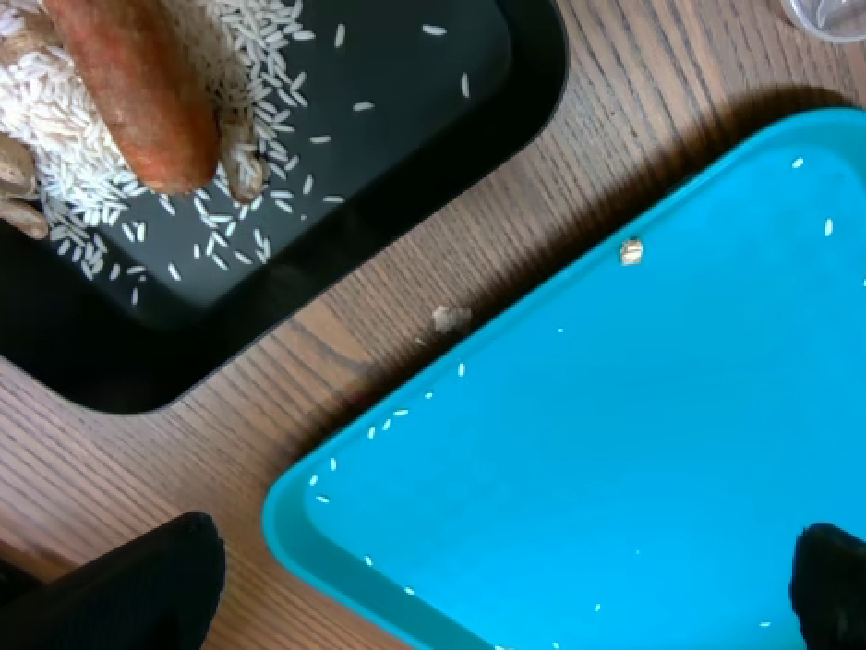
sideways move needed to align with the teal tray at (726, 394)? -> right by 9.6 centimeters
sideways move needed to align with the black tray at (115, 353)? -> left by 13.6 centimeters
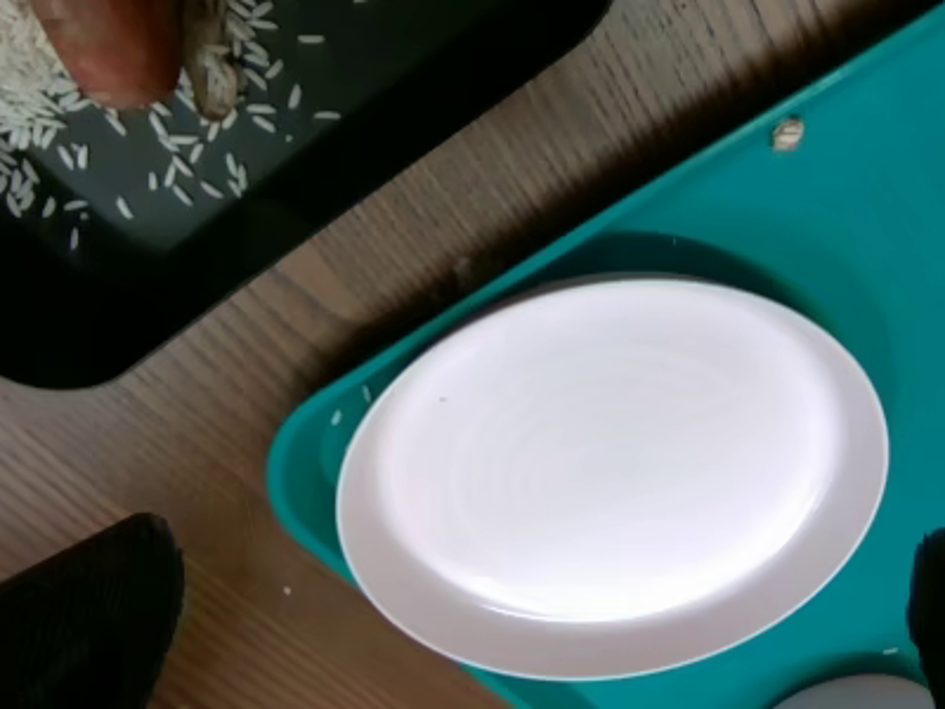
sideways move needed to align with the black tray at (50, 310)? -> left by 13.5 centimeters
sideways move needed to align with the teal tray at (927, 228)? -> right by 12.0 centimeters
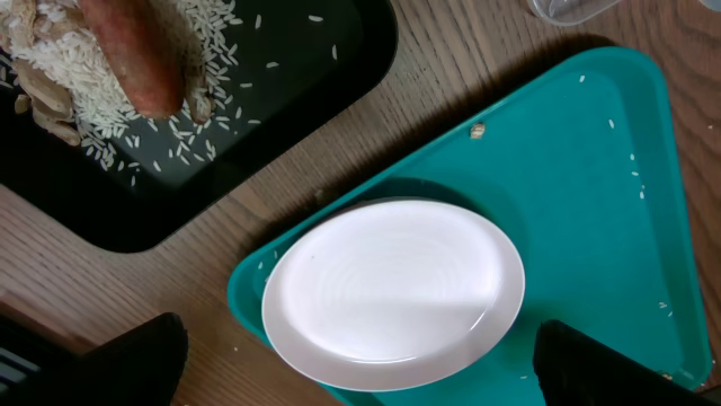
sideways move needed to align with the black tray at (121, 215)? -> left by 13.6 centimeters
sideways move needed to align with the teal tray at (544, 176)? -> right by 12.1 centimeters
